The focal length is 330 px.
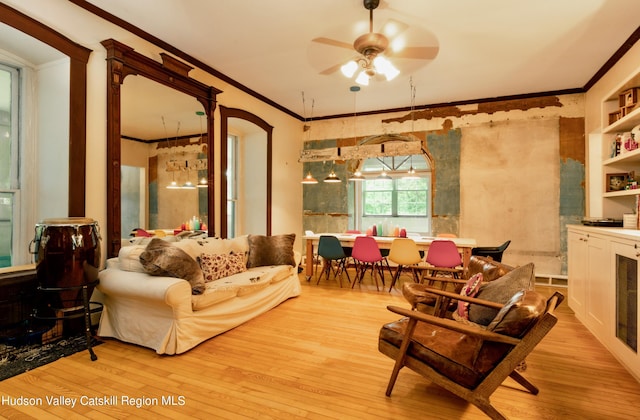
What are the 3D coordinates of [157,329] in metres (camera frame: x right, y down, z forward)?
(-1.44, 1.06, 2.90)

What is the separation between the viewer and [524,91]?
5.54m

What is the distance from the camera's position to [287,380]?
245 centimetres

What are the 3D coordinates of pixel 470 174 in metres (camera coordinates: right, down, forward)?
(2.79, -0.66, 6.08)

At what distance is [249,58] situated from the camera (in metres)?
4.38

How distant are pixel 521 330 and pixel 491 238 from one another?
15.1ft

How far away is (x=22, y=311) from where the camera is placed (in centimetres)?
282

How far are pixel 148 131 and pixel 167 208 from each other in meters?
0.95

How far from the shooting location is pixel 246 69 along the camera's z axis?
186 inches

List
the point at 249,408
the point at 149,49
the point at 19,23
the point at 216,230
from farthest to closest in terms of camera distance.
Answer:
the point at 216,230 → the point at 149,49 → the point at 19,23 → the point at 249,408

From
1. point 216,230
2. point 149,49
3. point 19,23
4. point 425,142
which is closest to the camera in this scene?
point 19,23

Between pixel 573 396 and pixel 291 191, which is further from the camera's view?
pixel 291 191

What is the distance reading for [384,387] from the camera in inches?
92.8

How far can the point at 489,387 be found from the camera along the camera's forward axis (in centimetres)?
187

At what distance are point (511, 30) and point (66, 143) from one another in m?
4.76

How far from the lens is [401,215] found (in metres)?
6.90

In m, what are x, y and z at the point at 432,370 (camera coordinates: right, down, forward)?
(0.70, 1.01, 2.06)

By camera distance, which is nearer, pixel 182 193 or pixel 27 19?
pixel 27 19

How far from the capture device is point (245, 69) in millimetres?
4727

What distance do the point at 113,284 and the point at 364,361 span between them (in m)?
2.36

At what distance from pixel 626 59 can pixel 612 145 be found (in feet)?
4.31

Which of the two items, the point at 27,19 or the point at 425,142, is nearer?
the point at 27,19

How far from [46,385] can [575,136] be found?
737cm
